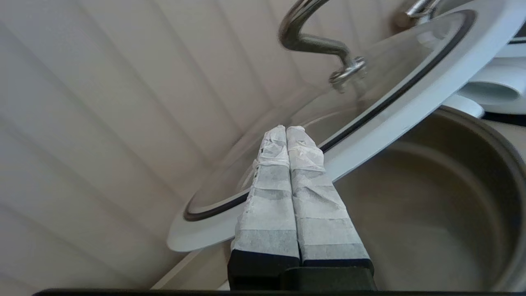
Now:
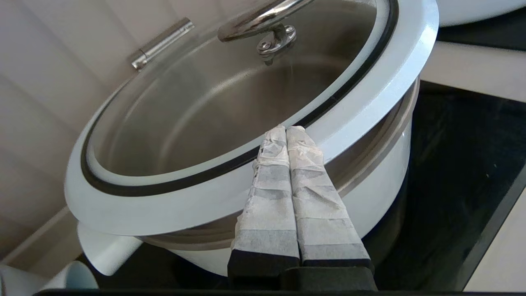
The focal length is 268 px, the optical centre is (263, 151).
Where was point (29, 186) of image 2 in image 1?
[145, 248]
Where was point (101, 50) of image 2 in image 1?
[211, 136]
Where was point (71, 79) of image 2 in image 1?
[187, 161]
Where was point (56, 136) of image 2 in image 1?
[170, 206]
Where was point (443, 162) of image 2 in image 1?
out of view
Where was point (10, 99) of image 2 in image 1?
[146, 181]
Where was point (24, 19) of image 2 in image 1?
[166, 122]
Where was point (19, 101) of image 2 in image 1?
[151, 182]
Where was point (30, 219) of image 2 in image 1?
[140, 276]
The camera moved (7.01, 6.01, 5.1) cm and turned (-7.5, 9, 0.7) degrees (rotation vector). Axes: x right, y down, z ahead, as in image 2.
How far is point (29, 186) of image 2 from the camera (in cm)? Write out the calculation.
Same point in image 1: (145, 248)
Lens distortion: small
With the camera's turn undone = (145, 248) rotated by (7.5, -9, -0.7) degrees = (98, 218)
Shift in x = 98 − 29 = 69 px
Pixels from centre = 98 − 263 = -165 px
Depth = (focal length × move right − pixels from centre × move ahead) ÷ shift = (268 × 7.01 − (-165) × 5.1) ÷ 69 = (1878.68 − (-841.5)) ÷ 69 = 2720.18 ÷ 69 = 39.4 cm
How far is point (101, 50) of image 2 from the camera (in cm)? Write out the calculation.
Same point in image 1: (211, 136)
Lens distortion: small
With the camera's turn undone = (211, 136) rotated by (7.5, -9, -0.7) degrees = (164, 100)
Shift in x = 164 − 101 = 63 px
Pixels from centre = 164 − 263 = -99 px
Depth = (focal length × move right − pixels from centre × move ahead) ÷ shift = (268 × 7.01 − (-99) × 5.1) ÷ 63 = (1878.68 − (-504.9)) ÷ 63 = 2383.58 ÷ 63 = 37.8 cm
